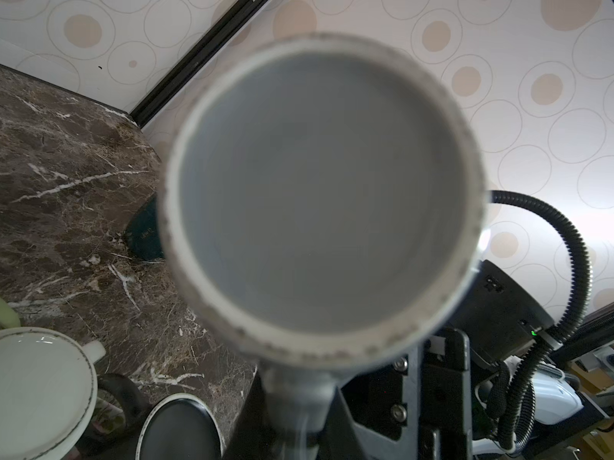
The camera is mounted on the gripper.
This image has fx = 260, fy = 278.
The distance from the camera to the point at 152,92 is 62.2 cm.
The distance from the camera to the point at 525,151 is 59.3 cm.
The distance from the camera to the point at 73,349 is 17.3 cm.
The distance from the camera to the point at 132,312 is 32.2 cm.
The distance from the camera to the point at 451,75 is 58.9 cm.
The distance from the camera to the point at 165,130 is 66.6 cm.
